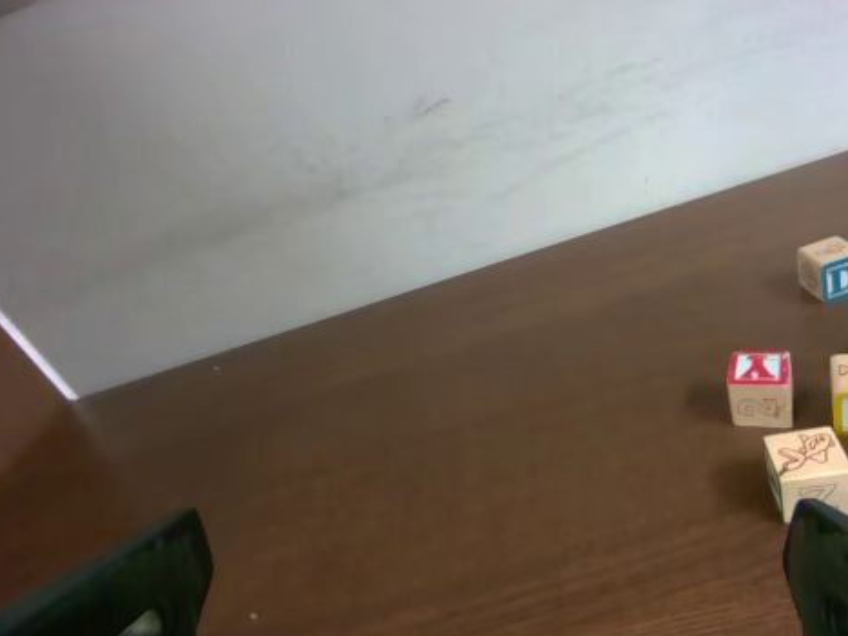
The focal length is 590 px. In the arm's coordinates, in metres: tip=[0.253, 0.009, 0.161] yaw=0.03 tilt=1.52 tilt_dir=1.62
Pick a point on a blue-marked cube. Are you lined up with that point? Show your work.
Blue-marked cube: at (832, 261)
Going straight down, the gripper lands: below the picture
Error right in the picture ≈ 0.185 m
Error up in the picture ≈ 0.290 m
Picture right, in the arm's axes = (cos(yaw), sin(yaw)) = (cos(0.03), sin(0.03)) = (1.000, 0.030)
Picture up, in the arm's axes = (-sin(yaw), cos(yaw)) = (-0.030, 1.000)
Move = error right * picture right + error up * picture up = 0.185 * (1.000, 0.030) + 0.290 * (-0.030, 1.000) = (0.176, 0.296) m
Goal = tip + move = (0.253, 0.009) + (0.176, 0.296) = (0.429, 0.305) m
Length of the move = sqrt(0.176^2 + 0.296^2) = 0.344 m
Lined up (within 0.02 m)? 0.344 >= 0.02, so no
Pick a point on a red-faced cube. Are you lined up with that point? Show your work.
Red-faced cube: at (760, 379)
Going straight down, the gripper lands: below the picture
Error right in the picture ≈ 0.101 m
Error up in the picture ≈ 0.193 m
Picture right, in the arm's axes = (cos(yaw), sin(yaw)) = (cos(0.03), sin(0.03)) = (1.000, 0.030)
Picture up, in the arm's axes = (-sin(yaw), cos(yaw)) = (-0.030, 1.000)
Move = error right * picture right + error up * picture up = 0.101 * (1.000, 0.030) + 0.193 * (-0.030, 1.000) = (0.095, 0.196) m
Goal = tip + move = (0.253, 0.009) + (0.095, 0.196) = (0.348, 0.205) m
Length of the move = sqrt(0.095^2 + 0.196^2) = 0.218 m
Lined up (within 0.02 m)? 0.218 >= 0.02, so no
